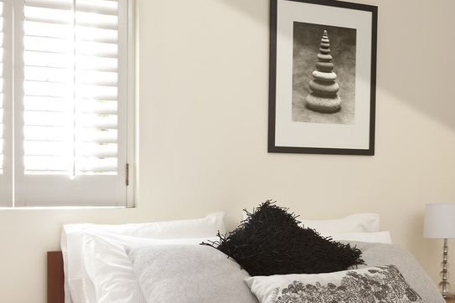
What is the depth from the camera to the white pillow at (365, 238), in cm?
336.7
